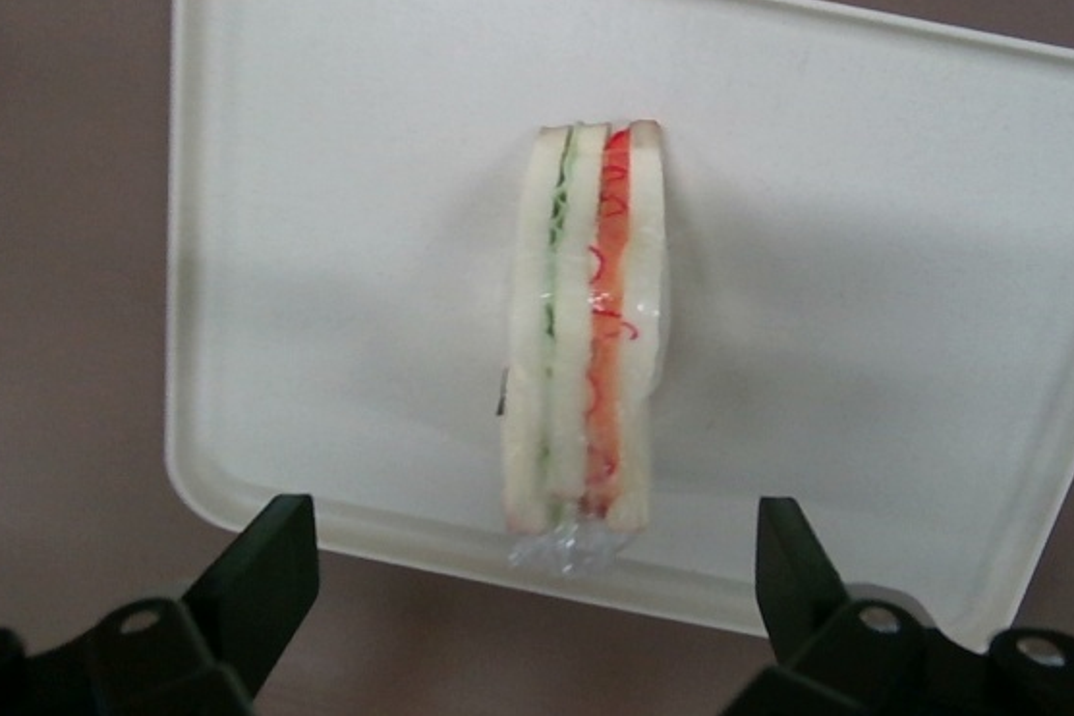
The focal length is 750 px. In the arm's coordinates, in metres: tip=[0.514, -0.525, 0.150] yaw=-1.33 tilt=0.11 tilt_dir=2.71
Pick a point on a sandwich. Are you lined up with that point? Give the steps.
Sandwich: pixel (590, 336)
Going straight down, the gripper lands at: (568, 398)
Error right in the image ≈ 0.005 m
Error up in the image ≈ 0.017 m
Image right, in the arm's axes = (cos(yaw), sin(yaw)) = (cos(-1.33), sin(-1.33)) = (0.238, -0.971)
Image up, in the arm's axes = (-sin(yaw), cos(yaw)) = (0.971, 0.238)
Move = error right × image right + error up × image up = 0.005 × (0.238, -0.971) + 0.017 × (0.971, 0.238) = (0.018, -0.001) m
New position = tip + move = (0.514, -0.525) + (0.018, -0.001) = (0.532, -0.526) m
Distance to move = √(0.018² + (-0.001)²) = 0.018 m
Lined up (within 0.02 m)? 0.018 < 0.02, so yes
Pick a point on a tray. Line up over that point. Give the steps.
Tray: pixel (904, 259)
Going straight down, the gripper lands at: (568, 398)
Error right in the image ≈ 0.123 m
Error up in the image ≈ 0.019 m
Image right, in the arm's axes = (cos(yaw), sin(yaw)) = (cos(-1.33), sin(-1.33)) = (0.238, -0.971)
Image up, in the arm's axes = (-sin(yaw), cos(yaw)) = (0.971, 0.238)
Move = error right × image right + error up × image up = 0.123 × (0.238, -0.971) + 0.019 × (0.971, 0.238) = (0.048, -0.115) m
New position = tip + move = (0.514, -0.525) + (0.048, -0.115) = (0.562, -0.640) m
Distance to move = √(0.048² + (-0.115)²) = 0.125 m
Lined up already (within 0.02 m)? 0.125 ≥ 0.02, so no
